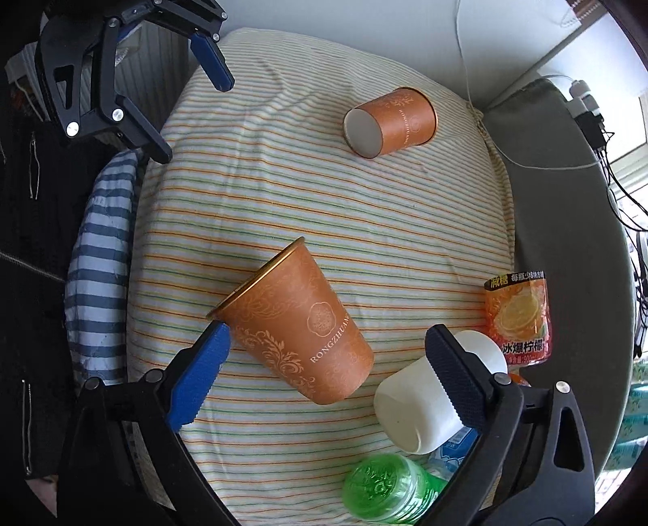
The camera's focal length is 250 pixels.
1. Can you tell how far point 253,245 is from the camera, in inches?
7.2 inches
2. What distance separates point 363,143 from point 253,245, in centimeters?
14.2 centimeters
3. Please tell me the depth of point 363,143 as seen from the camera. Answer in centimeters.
22.4 centimeters
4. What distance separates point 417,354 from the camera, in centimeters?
20.9 centimeters
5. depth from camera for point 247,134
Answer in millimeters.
205 millimeters
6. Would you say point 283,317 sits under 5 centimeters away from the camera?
nope
